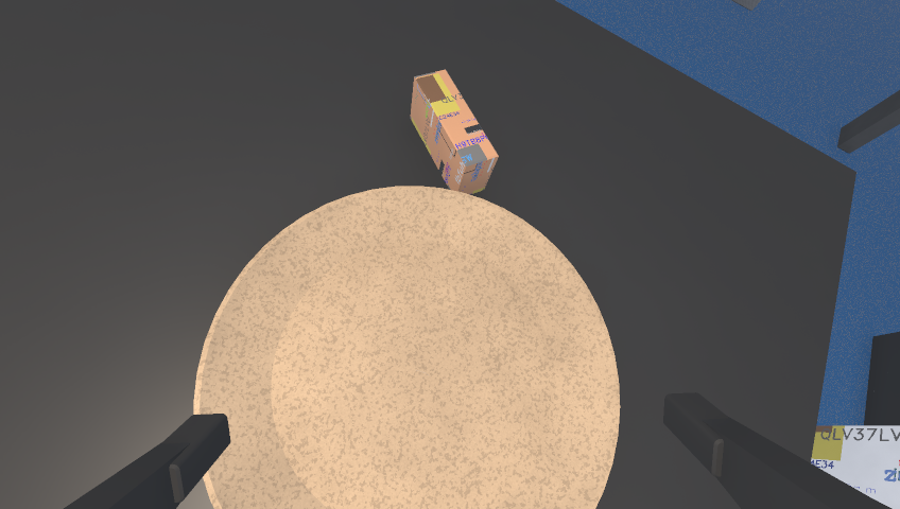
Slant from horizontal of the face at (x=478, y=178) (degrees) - 90°
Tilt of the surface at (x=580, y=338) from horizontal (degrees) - 34°
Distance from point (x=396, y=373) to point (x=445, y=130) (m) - 0.119 metres
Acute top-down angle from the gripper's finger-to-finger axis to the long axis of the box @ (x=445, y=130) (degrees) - 66°
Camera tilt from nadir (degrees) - 25°
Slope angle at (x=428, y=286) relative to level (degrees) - 0°
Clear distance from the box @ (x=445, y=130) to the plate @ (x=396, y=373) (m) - 0.006 metres
